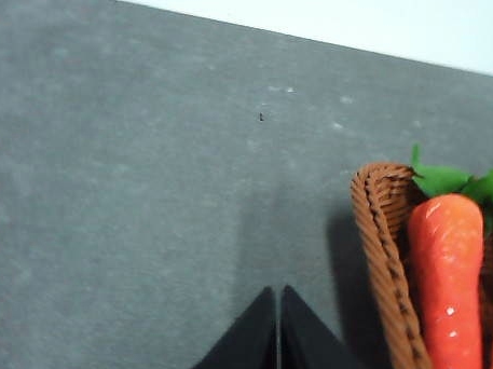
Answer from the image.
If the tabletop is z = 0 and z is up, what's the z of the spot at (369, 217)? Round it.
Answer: The spot at (369, 217) is 7 cm above the tabletop.
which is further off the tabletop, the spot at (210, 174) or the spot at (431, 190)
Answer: The one that's higher is the spot at (431, 190).
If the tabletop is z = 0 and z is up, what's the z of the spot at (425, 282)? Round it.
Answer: Relative to the tabletop, the height of the spot at (425, 282) is 5 cm.
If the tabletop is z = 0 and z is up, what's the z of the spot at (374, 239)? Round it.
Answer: The spot at (374, 239) is 7 cm above the tabletop.
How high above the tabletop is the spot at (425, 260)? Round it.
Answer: Relative to the tabletop, the height of the spot at (425, 260) is 5 cm.
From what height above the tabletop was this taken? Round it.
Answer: The camera is 21 cm above the tabletop.
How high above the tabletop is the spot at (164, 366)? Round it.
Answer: Measured up from the tabletop, the spot at (164, 366) is at 0 cm.
